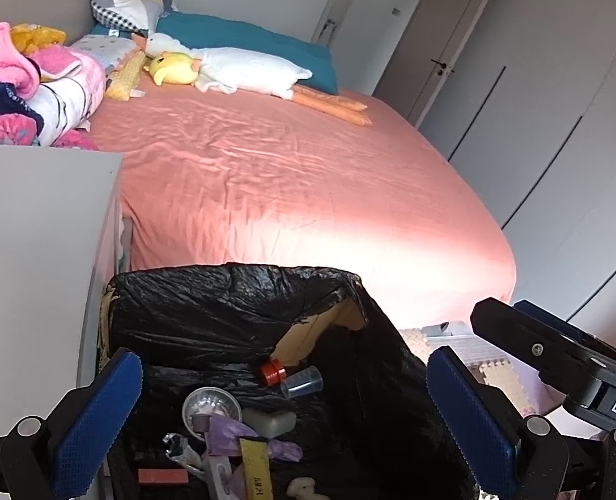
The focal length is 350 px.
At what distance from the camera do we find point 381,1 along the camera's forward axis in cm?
333.7

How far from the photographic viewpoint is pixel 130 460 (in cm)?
33.4

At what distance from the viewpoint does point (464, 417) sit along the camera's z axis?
81 millimetres

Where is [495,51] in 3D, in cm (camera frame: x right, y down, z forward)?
(138.5, -144.8, 198.3)

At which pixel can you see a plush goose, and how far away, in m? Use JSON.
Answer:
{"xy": [251, 68], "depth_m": 1.349}

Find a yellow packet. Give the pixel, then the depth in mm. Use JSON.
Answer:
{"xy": [256, 484], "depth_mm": 355}

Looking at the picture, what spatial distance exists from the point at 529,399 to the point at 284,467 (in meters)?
1.61

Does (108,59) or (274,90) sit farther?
(274,90)

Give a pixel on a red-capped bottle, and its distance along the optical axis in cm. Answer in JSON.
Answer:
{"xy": [272, 372], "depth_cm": 50.1}

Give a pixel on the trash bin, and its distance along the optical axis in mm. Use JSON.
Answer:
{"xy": [228, 298], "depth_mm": 396}

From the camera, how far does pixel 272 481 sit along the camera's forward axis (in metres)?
0.40

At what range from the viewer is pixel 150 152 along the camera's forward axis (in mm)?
813

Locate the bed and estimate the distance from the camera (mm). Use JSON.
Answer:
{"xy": [285, 172], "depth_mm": 1009}

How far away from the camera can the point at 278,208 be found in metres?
0.87

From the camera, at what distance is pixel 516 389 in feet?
4.63

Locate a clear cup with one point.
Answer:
(302, 383)

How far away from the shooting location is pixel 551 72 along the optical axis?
1595 millimetres

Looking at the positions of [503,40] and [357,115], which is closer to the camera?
[357,115]

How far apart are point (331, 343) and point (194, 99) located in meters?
1.05

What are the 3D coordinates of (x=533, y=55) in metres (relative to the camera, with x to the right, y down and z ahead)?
(1.516, -1.296, 1.697)

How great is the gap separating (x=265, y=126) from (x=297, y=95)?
42.9 cm

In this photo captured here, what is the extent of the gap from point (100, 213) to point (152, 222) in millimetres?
489

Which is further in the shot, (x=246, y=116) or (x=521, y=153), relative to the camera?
(x=521, y=153)
